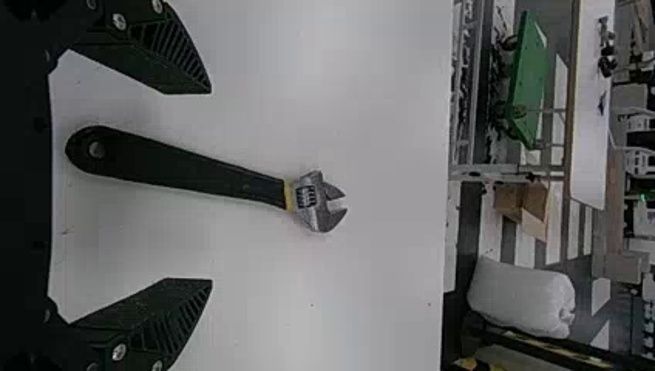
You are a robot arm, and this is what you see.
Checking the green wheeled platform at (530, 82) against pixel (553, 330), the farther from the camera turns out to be the green wheeled platform at (530, 82).
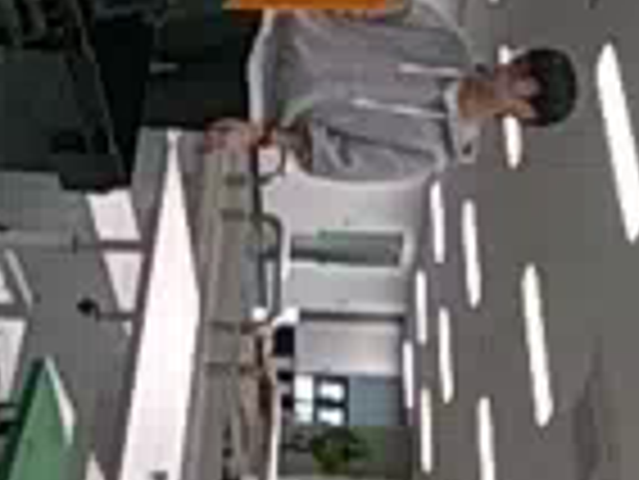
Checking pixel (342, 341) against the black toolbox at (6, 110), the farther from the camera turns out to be pixel (342, 341).
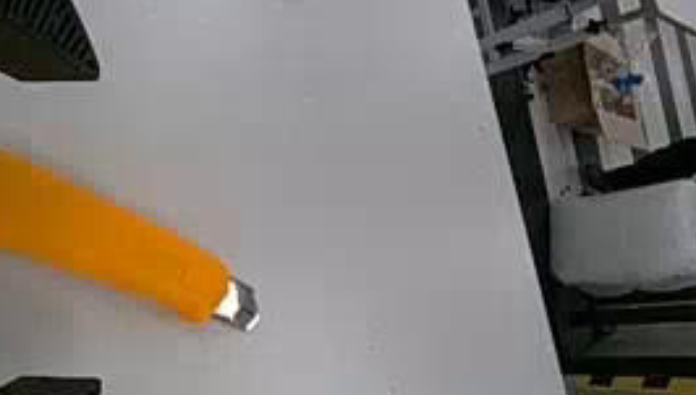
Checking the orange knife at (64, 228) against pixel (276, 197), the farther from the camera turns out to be pixel (276, 197).
